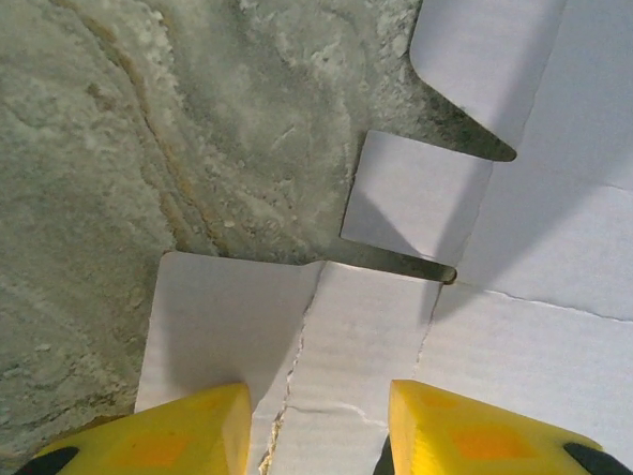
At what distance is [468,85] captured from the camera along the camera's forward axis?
0.330ft

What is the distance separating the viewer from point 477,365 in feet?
0.379

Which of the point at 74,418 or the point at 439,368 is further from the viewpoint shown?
the point at 439,368

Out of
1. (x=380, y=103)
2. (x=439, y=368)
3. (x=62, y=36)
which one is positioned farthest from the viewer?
(x=439, y=368)

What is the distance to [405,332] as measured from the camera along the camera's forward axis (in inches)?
4.22

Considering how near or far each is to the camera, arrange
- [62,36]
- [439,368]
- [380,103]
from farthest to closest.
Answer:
[439,368], [380,103], [62,36]

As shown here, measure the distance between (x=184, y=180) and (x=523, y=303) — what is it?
3.74 inches

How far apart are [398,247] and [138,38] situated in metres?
0.071

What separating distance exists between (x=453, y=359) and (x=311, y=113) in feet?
0.246

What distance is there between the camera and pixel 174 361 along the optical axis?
0.280 ft

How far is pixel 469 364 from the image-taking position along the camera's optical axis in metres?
0.115

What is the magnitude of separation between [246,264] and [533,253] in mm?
78

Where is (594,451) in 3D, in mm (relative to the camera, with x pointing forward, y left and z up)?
(60, -40, -31)

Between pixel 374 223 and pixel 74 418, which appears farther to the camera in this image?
pixel 374 223

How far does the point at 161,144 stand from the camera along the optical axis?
0.073 m

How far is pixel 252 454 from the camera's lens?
102 mm

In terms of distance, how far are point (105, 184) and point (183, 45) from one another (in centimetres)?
2.7

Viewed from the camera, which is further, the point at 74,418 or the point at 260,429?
the point at 260,429

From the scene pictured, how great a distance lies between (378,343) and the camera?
4.16 inches

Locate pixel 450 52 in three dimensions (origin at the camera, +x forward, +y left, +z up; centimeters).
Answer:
(9.5, -3.0, 4.2)

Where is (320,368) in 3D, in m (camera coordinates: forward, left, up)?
(0.102, -0.001, -0.032)

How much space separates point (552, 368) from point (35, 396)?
0.132 metres

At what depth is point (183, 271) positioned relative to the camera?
0.081m
